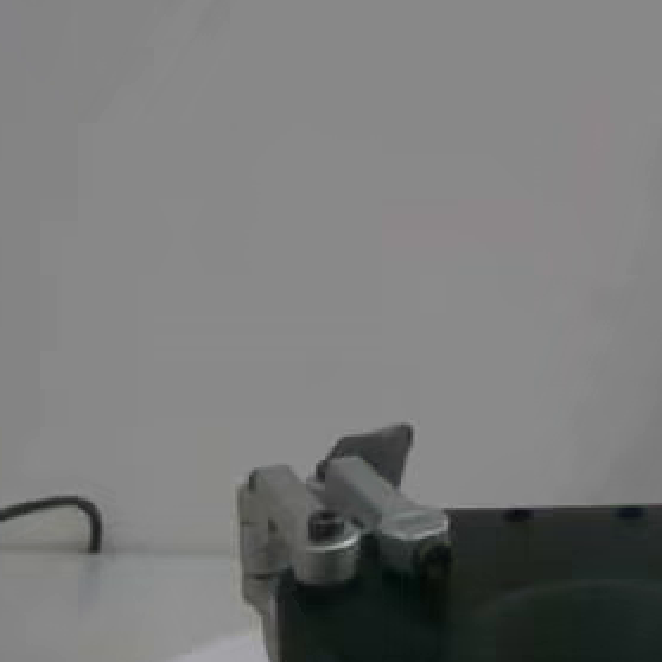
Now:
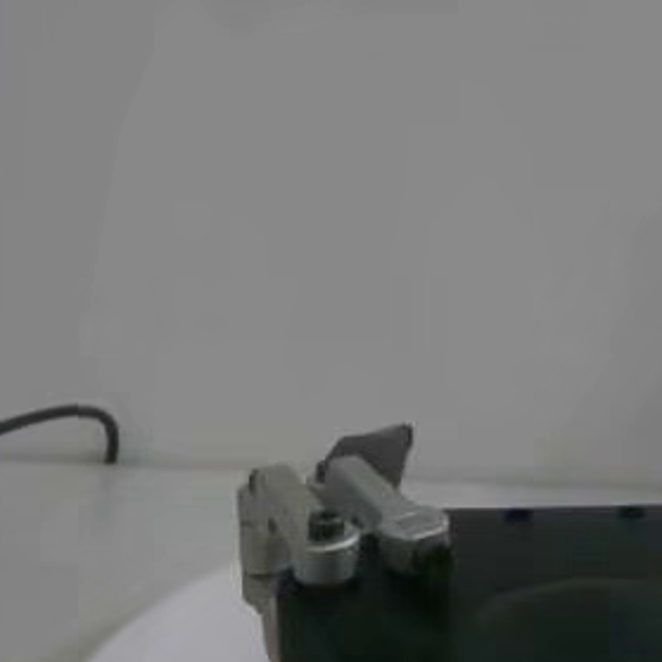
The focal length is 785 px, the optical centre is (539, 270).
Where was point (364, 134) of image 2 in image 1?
[335, 225]
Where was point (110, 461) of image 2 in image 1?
[94, 550]
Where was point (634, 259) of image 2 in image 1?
[598, 333]
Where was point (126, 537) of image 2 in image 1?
[105, 624]
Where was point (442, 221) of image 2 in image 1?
[412, 304]
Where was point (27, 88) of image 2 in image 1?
[18, 196]
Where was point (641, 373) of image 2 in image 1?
[610, 443]
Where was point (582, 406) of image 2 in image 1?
[554, 478]
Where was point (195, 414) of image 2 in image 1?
[177, 499]
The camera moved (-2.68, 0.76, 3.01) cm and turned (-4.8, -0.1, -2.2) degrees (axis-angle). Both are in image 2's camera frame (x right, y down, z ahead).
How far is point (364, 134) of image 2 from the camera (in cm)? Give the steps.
Same point in image 1: (335, 225)
Lens distortion: small
With the camera's turn undone = (335, 225) rotated by (4.8, 0.1, 2.2) degrees = (338, 151)
Disparity in x = 338 − 364 = -26 px
Pixels from centre = 338 − 539 = -201 px
Depth = (focal length × move right − pixels from centre × move ahead) ÷ disparity = (785 × (-2.68) − (-201) × 3.01) ÷ (-26) = (-2103.8 − (-605.01)) ÷ (-26) = -1498.79 ÷ (-26) = 57.6 cm
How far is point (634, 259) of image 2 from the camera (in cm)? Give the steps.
Same point in image 1: (598, 333)
Lens distortion: small
With the camera's turn undone = (598, 333) rotated by (4.8, 0.1, 2.2) degrees = (598, 269)
Disparity in x = 598 − 634 = -36 px
Pixels from centre = 598 − 539 = 59 px
Depth = (focal length × move right − pixels from centre × move ahead) ÷ disparity = (785 × (-2.68) − 59 × 3.01) ÷ (-36) = (-2103.8 − 177.59) ÷ (-36) = -2281.39 ÷ (-36) = 63.4 cm
